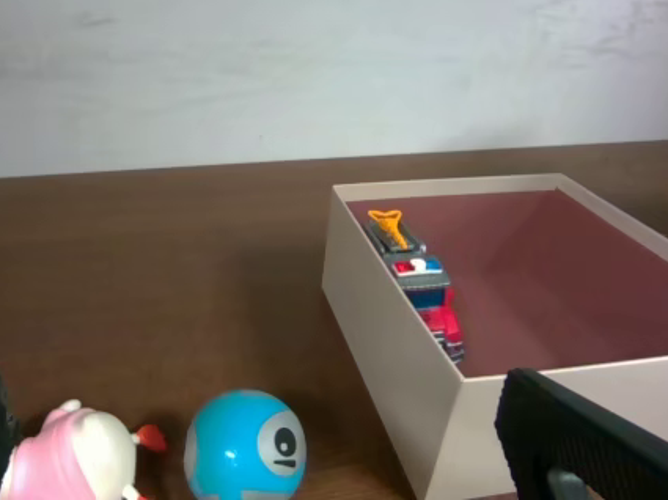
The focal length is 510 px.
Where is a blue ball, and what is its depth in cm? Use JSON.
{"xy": [247, 452], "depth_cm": 22.4}
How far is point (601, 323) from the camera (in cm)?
37.1
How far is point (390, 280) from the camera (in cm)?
27.9
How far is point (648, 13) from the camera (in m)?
0.66
